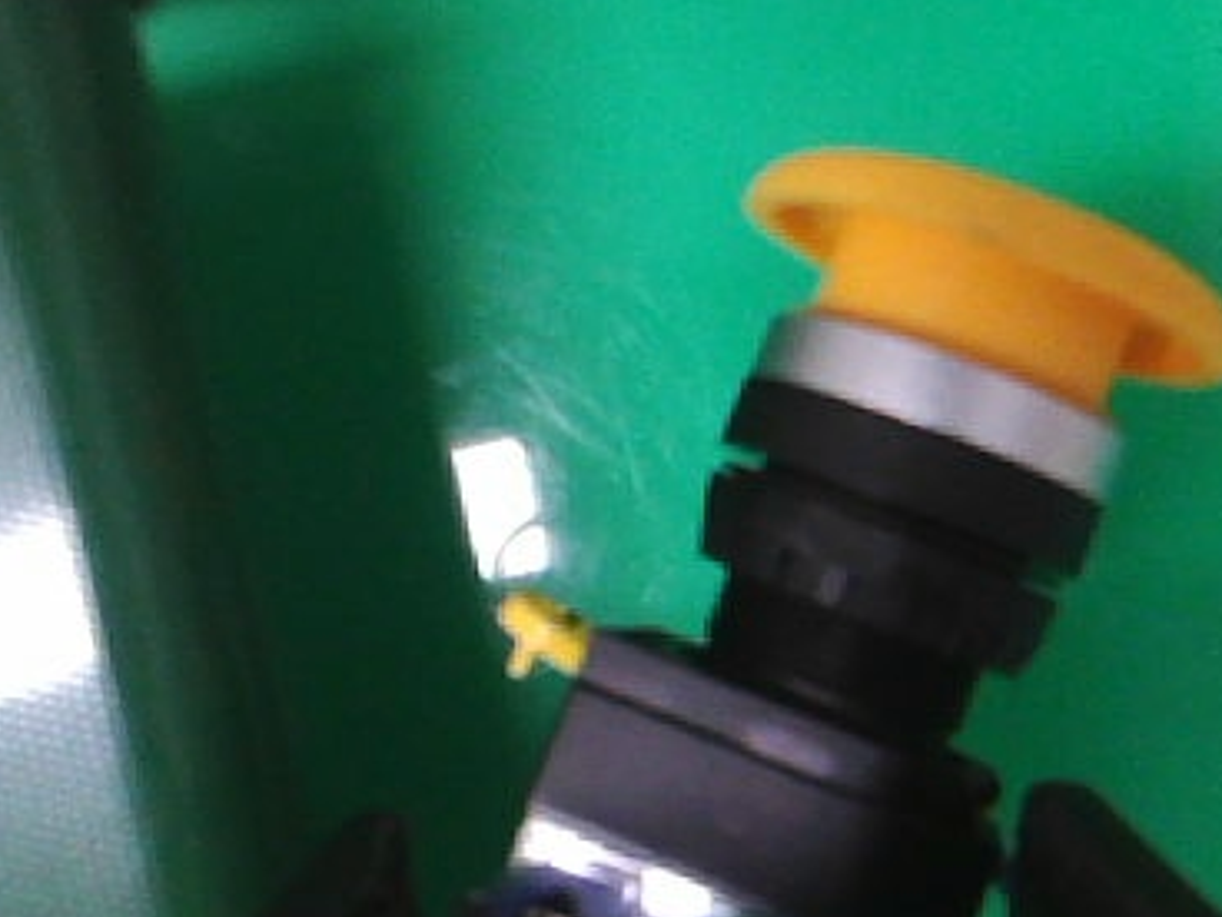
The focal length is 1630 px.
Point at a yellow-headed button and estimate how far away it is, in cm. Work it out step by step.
Position in the image: (974, 264)
Edge pixels: (963, 354), (1026, 186)
Apparent span = sqrt((1026 - 963)**2 + (354 - 186)**2) = 179 px
Real span ~ 1.2 cm
Distance from the camera = focal length * real span / apparent span = 1630 * 1.2 / 179 = 10.9 cm
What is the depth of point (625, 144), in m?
0.195
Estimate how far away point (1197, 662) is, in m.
0.194
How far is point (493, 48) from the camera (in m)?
0.196
